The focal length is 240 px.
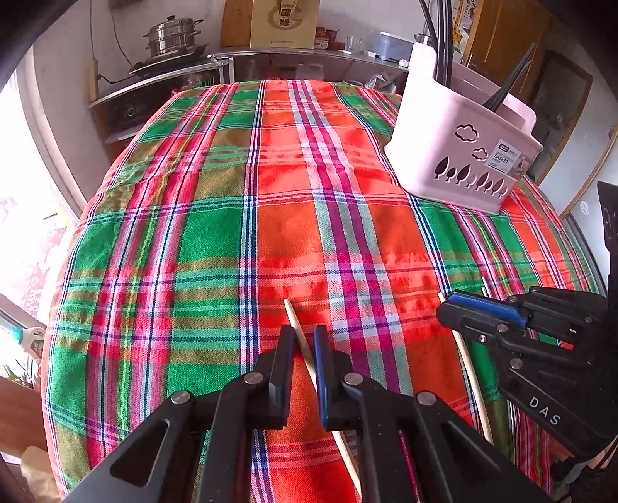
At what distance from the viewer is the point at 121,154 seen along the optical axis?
20.5 centimetres

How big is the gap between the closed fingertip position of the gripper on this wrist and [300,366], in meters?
0.021

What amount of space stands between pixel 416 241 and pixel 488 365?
0.111 metres

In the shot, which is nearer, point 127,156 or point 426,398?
point 426,398

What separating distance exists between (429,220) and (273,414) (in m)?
0.184

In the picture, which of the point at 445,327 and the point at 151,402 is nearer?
the point at 151,402

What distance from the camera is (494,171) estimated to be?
16.7 centimetres

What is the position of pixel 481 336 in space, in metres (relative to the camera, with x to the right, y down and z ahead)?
(0.101, 0.038, 0.106)

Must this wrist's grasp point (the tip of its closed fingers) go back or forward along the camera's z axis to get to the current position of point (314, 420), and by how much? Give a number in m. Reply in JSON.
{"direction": "back", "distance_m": 0.028}

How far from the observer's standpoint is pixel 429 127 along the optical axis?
0.500 feet

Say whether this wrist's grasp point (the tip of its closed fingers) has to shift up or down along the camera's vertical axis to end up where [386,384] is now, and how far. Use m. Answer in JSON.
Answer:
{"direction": "down", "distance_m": 0.027}

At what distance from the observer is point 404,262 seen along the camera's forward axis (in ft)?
0.518

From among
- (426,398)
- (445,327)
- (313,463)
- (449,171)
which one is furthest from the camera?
(449,171)

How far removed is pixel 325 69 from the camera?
102.1 cm

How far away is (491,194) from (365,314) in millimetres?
213

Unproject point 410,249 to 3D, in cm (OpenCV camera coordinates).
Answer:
(7.7, -1.6, 16.4)

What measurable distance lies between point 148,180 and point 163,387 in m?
0.181

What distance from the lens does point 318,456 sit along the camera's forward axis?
0.092 meters

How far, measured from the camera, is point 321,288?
0.140 meters

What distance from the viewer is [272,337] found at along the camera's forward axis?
4.89 inches

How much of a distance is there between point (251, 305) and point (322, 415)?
79mm

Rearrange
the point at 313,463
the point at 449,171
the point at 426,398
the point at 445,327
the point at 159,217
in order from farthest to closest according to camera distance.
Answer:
the point at 449,171
the point at 159,217
the point at 445,327
the point at 313,463
the point at 426,398

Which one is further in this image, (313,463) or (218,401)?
(313,463)

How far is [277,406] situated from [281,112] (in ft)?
1.087

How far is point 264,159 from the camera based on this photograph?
0.200 meters

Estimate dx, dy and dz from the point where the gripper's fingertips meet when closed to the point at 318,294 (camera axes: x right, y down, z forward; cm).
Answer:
(0.7, -2.1, 0.8)

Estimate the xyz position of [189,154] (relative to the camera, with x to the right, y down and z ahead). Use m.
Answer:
(-0.119, -0.119, 0.201)
